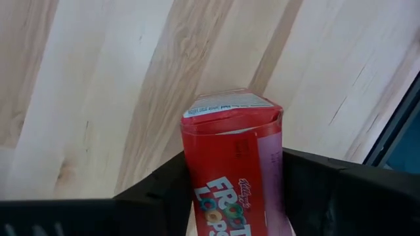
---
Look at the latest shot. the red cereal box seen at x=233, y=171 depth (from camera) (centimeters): 8.0
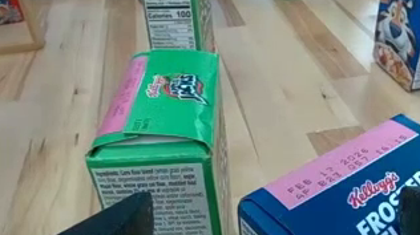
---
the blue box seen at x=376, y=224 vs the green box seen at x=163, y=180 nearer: blue box
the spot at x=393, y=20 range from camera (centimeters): 38.3
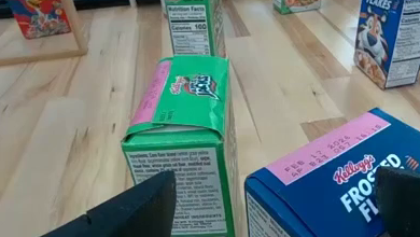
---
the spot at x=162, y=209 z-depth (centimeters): 9.5
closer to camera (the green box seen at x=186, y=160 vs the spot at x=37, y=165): green box seen at x=186, y=160
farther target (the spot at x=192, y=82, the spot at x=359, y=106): spot at x=359, y=106
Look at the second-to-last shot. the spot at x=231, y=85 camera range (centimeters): 41.8
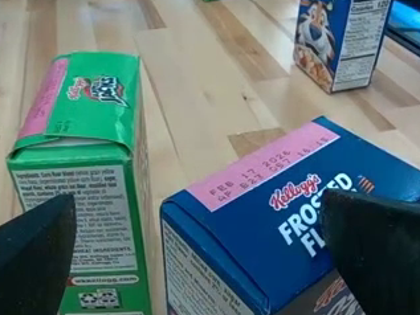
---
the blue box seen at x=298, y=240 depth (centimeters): 11.0
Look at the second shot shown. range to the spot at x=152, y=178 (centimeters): 15.0
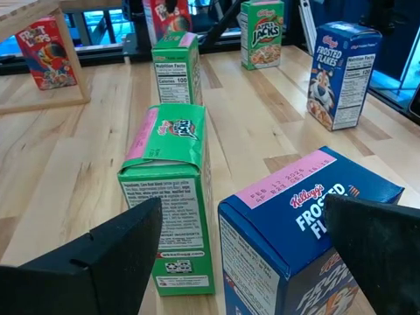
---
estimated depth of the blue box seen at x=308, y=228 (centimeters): 10.6
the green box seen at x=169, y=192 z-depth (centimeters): 15.1
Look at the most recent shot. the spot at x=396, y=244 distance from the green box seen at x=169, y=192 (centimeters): 10.7
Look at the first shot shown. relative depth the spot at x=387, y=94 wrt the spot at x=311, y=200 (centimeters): 11.2
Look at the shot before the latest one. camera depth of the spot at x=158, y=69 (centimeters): 43.9
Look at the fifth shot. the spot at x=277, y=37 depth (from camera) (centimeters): 57.7
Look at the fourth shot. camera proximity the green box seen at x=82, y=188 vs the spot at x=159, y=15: green box seen at x=82, y=188
